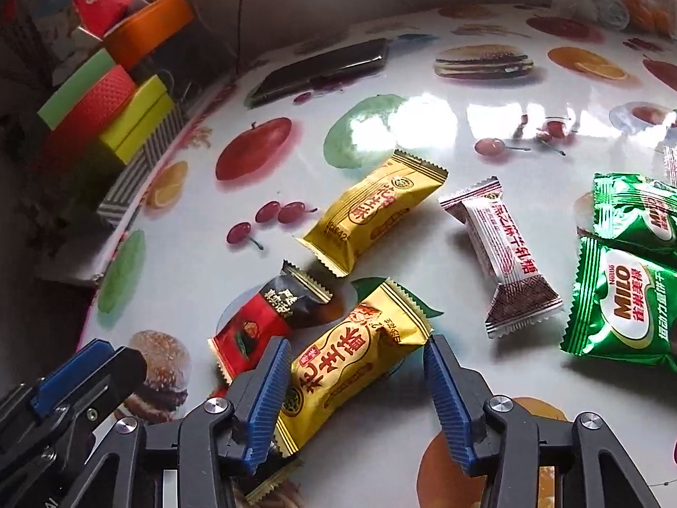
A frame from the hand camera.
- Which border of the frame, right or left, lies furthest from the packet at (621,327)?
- left
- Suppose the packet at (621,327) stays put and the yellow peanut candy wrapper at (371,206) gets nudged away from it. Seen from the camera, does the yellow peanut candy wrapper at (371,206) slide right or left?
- left
